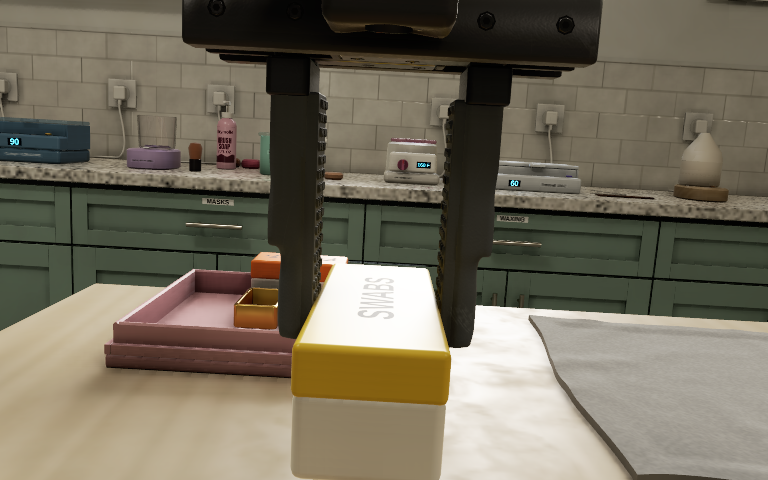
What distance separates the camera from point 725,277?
5.022 ft

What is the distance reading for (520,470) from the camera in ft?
0.896

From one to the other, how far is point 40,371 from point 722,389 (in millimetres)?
386

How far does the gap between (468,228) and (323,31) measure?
0.226 ft

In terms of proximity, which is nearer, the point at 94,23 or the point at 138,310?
the point at 138,310

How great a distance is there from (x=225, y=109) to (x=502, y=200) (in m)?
0.932

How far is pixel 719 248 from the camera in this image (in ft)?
5.009

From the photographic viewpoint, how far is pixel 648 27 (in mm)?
1900

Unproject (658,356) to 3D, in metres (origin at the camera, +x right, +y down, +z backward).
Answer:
(0.182, 0.077, -0.423)

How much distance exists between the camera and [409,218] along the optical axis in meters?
1.514

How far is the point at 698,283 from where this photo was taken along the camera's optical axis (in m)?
1.534

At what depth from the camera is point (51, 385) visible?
0.332 metres

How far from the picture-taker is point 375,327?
0.170 m

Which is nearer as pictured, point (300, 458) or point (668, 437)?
point (300, 458)

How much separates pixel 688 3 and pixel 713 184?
604mm

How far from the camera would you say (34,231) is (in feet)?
5.009

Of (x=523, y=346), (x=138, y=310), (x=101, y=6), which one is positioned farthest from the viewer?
(x=101, y=6)

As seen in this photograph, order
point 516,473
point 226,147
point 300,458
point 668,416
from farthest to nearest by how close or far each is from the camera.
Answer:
1. point 226,147
2. point 668,416
3. point 516,473
4. point 300,458

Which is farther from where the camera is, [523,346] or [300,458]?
[523,346]

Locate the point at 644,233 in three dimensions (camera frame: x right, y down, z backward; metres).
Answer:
(0.620, -0.015, -1.515)

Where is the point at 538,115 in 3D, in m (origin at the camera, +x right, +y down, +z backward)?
(0.468, -0.377, -1.930)

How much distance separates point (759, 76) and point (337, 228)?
1.381 metres

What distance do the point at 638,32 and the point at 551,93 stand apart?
0.309m
